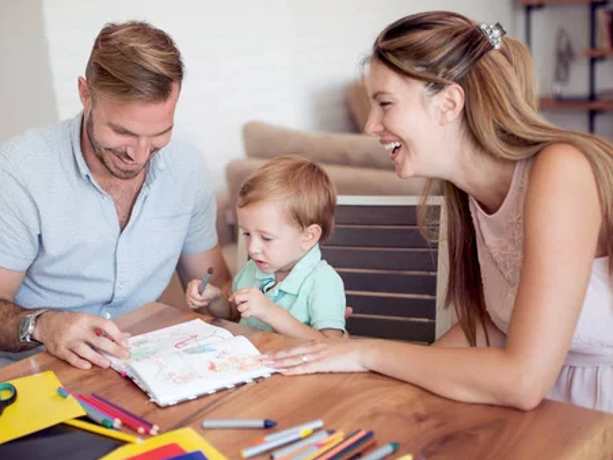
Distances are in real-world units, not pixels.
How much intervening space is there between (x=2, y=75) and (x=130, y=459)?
111 inches

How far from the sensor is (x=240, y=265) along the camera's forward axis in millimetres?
2116

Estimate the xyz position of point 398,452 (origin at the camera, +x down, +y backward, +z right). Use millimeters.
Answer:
(294, -1053, 121)

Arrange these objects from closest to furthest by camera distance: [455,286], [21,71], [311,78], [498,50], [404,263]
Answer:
1. [498,50]
2. [455,286]
3. [404,263]
4. [21,71]
5. [311,78]

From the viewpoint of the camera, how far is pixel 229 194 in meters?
3.63

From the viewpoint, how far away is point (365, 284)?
214 centimetres

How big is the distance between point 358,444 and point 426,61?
0.69 m

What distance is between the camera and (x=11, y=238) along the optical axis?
5.89ft

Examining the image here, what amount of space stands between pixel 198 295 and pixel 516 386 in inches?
33.2

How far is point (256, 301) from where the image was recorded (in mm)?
1601

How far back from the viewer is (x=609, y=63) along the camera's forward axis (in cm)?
631

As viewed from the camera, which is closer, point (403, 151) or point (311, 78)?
point (403, 151)

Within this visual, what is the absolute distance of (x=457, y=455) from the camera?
1037 millimetres

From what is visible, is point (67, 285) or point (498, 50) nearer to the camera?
point (498, 50)

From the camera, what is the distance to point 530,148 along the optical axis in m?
1.41

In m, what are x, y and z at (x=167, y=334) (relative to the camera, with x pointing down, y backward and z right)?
(0.20, -1.51, -0.26)

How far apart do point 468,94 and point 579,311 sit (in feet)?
1.42

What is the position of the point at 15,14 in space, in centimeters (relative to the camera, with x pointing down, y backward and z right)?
(-90, -333, -121)

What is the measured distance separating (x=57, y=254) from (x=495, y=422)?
3.73 ft

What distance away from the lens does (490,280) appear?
163 centimetres

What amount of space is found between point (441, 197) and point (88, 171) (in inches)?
31.9

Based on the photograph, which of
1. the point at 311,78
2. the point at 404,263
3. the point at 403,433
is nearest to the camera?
the point at 403,433

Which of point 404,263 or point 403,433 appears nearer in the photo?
point 403,433
